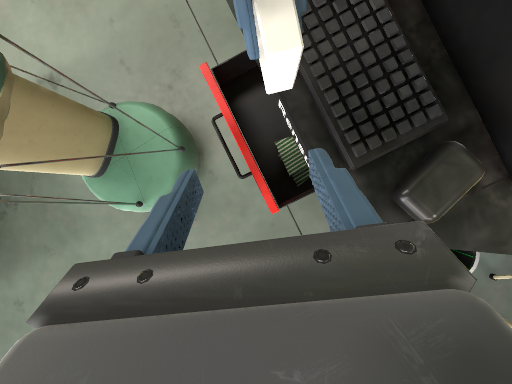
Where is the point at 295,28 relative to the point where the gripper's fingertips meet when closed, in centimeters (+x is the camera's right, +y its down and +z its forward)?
(3.2, -10.8, 1.3)

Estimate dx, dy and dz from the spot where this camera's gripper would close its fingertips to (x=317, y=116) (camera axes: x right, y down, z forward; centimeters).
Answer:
(8.5, -8.9, 14.7)

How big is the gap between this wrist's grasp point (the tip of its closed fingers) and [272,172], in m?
0.616

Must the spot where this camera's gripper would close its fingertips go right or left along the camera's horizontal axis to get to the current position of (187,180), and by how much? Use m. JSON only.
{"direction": "left", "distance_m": 0.041}

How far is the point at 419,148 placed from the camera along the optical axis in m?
0.292

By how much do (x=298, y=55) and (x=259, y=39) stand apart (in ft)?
0.128

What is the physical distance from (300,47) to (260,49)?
0.153ft

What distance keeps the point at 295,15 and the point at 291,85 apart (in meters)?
0.069

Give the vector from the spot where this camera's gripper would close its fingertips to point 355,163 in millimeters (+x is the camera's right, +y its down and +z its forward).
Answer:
(129, -23, 130)

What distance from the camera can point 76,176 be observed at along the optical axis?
4.061 feet

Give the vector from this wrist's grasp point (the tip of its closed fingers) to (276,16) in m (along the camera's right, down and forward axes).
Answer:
(0.017, -0.117, 0.013)

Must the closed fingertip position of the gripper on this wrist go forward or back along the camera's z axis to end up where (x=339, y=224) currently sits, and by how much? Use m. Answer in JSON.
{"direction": "back", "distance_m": 0.066}

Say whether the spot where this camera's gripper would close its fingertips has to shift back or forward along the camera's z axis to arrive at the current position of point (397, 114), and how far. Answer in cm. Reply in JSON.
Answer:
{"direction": "forward", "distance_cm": 12.0}

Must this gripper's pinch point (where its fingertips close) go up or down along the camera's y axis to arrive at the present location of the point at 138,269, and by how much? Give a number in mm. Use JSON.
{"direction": "down", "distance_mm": 37}

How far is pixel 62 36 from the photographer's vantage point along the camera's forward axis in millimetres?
1226

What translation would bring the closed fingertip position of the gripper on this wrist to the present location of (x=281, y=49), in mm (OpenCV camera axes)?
(21, -93, 14)

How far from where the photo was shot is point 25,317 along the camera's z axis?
1273 mm

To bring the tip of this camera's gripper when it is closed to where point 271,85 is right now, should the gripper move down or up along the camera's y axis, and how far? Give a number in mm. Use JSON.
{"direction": "up", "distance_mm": 92}

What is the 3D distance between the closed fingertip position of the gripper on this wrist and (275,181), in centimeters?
61.6

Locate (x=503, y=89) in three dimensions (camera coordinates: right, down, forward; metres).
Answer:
(0.283, -0.117, 0.253)
